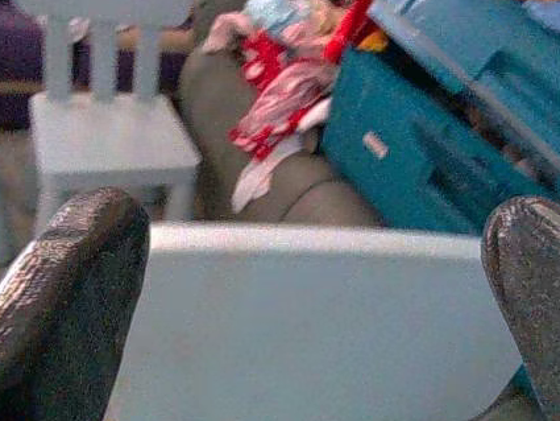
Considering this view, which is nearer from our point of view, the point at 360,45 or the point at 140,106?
the point at 360,45

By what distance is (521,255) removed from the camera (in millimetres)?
89

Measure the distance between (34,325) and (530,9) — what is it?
2.193ft

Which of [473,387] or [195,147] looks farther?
[195,147]

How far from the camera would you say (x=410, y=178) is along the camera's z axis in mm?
689

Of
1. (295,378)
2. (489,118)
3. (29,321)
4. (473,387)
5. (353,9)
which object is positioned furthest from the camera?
(353,9)

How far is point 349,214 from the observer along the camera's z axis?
78.5cm

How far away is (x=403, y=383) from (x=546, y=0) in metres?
0.454

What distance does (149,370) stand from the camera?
38.4cm

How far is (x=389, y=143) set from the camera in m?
0.726

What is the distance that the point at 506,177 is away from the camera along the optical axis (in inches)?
22.42

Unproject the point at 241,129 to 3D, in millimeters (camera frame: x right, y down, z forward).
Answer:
(-65, -137, 910)

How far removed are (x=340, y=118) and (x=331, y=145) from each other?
0.048 m

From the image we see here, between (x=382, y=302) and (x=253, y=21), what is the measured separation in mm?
715

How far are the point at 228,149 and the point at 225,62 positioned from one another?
0.201m

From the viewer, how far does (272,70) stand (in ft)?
3.088

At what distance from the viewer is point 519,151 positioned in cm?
57.4

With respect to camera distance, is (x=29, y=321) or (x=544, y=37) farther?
(x=544, y=37)

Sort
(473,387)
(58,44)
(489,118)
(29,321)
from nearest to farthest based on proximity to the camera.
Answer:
(29,321), (473,387), (489,118), (58,44)

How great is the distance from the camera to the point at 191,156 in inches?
41.56

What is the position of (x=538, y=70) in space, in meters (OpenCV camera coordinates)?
(0.265, -0.143, 0.542)

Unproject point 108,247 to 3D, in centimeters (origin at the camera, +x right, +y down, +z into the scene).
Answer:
(-2.5, 0.5, 8.0)

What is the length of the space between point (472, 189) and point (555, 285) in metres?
0.535
